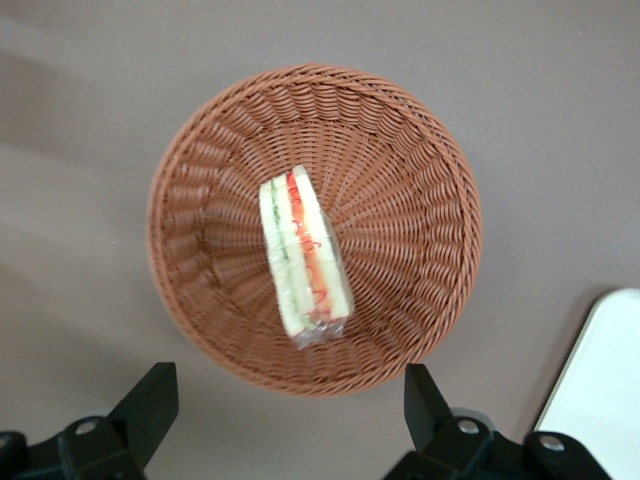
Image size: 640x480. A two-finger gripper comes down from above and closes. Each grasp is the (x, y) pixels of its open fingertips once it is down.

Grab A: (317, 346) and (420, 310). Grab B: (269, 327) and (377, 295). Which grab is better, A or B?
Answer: B

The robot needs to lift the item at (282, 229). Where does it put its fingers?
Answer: [[272, 295], [356, 280]]

